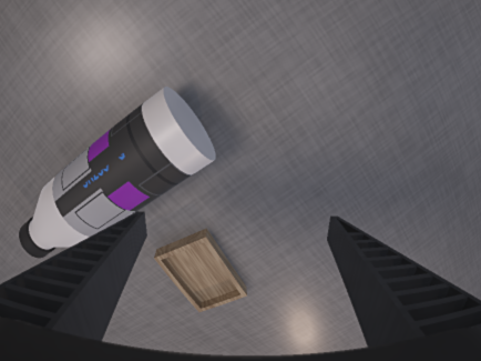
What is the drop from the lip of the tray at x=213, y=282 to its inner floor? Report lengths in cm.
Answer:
0.8 cm
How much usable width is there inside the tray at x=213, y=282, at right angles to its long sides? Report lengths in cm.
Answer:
3.9 cm
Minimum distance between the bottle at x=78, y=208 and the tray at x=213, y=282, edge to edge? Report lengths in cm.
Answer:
4.5 cm
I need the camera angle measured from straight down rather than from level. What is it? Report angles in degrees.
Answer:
25 deg
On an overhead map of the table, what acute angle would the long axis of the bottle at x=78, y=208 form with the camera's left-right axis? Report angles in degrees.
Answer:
34 deg
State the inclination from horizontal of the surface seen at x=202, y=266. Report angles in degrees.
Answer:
0 deg
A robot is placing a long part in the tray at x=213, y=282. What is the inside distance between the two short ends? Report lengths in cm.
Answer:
6.1 cm
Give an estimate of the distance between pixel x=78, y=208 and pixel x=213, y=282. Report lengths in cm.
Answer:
13.2 cm
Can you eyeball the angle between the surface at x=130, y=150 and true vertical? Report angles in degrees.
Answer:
67 deg
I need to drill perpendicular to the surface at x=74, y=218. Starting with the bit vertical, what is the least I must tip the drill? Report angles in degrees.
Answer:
3 deg
